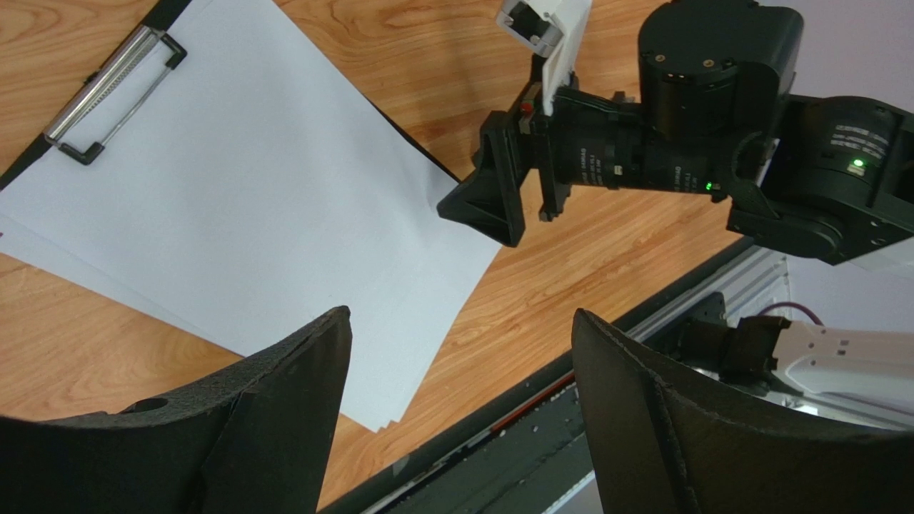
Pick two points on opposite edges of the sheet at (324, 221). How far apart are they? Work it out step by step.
True span: about 28.5 cm
Endpoints: (140, 110), (462, 305)
Span in the image = sqrt((462 - 140)^2 + (305 - 110)^2) = 376 px
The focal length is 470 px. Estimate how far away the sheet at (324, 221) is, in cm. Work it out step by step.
Depth = focal length * true span / span in the image = 470 * 28.5 / 376 = 35.6 cm
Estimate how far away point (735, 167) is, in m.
0.257
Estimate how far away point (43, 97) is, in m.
0.269
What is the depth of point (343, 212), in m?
0.369
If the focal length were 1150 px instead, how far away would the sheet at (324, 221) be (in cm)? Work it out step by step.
Depth = focal length * true span / span in the image = 1150 * 28.5 / 376 = 87.2 cm
